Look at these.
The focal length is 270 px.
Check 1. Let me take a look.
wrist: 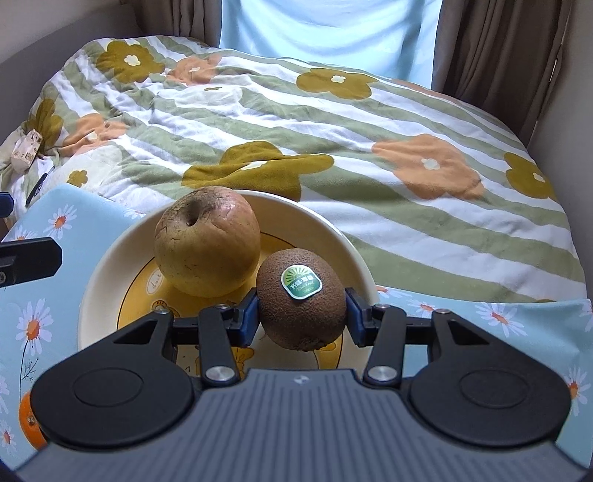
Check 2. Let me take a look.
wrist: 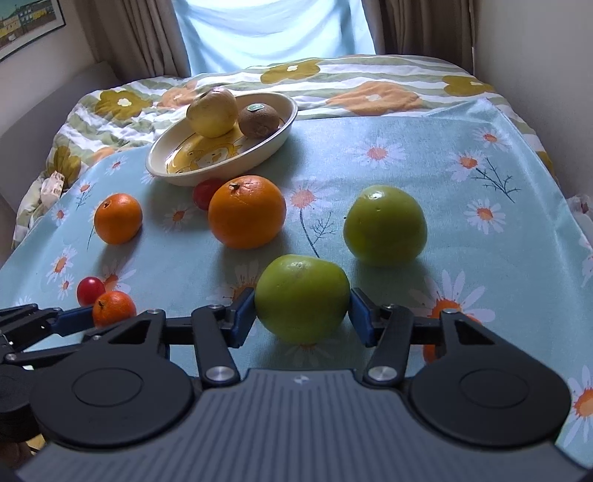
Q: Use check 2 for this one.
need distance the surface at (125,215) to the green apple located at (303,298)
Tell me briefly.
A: Approximately 22.2 centimetres.
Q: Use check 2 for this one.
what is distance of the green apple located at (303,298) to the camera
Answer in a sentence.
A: It's roughly 11.8 centimetres from the lens.
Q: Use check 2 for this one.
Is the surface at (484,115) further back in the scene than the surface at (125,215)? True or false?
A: true
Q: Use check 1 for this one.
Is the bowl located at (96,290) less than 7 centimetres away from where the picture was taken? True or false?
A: false
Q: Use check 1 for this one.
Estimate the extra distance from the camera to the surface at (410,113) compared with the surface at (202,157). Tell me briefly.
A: About 15.0 centimetres further away.
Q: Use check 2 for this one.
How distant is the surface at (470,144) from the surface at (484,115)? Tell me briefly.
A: Around 9.2 centimetres.
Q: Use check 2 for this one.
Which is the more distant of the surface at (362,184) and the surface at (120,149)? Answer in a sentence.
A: I think the surface at (120,149).
